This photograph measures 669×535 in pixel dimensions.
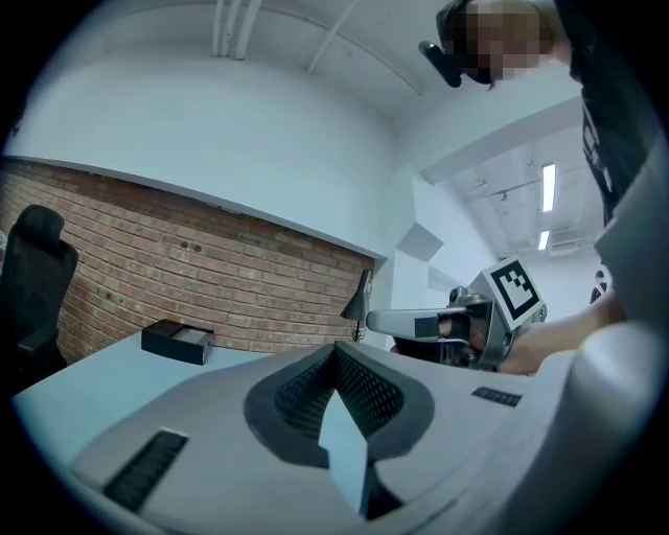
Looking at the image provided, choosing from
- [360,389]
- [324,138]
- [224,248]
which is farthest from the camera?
[324,138]

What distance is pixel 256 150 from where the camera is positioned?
2.077ft

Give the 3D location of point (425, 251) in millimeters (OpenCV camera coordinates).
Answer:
(660, -105, 1027)

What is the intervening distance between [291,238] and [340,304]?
47.8 cm

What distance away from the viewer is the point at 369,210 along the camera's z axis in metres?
0.959

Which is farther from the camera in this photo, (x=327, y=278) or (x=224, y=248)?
(x=327, y=278)

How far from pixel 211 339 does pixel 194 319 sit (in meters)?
0.123

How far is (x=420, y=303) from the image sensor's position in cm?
100.5

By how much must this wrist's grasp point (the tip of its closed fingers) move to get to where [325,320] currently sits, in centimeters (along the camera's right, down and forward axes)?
(-5.6, 25.9, 75.6)

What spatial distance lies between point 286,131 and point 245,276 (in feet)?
2.786

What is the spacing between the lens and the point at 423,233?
0.911m

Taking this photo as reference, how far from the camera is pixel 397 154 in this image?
1225 millimetres

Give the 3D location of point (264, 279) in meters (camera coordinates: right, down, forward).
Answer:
(-0.340, 0.067, 0.732)

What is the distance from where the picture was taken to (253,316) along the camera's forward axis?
0.684 m

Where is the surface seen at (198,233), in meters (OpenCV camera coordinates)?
(-0.635, -0.152, 0.589)

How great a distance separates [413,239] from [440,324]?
3.050ft

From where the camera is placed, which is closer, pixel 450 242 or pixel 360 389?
pixel 360 389

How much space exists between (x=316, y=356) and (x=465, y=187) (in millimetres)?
3065

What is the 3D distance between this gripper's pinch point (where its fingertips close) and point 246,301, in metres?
0.717

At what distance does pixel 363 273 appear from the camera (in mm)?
791

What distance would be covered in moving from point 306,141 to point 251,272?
0.812m

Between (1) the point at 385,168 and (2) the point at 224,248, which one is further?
(1) the point at 385,168

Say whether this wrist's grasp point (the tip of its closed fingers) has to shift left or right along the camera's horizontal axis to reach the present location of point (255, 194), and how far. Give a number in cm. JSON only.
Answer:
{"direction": "left", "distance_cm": 35.9}

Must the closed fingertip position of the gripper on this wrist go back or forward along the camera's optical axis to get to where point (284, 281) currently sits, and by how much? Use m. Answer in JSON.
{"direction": "forward", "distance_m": 0.670}

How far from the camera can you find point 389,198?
1.067 m

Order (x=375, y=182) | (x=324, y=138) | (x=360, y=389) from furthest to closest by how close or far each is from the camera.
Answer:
(x=375, y=182) > (x=324, y=138) > (x=360, y=389)

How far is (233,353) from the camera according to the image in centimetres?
57.3
